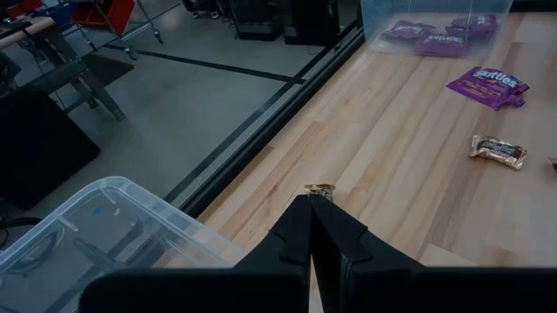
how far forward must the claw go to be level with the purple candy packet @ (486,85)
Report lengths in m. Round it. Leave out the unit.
0.31

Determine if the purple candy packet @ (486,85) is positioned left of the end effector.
No.

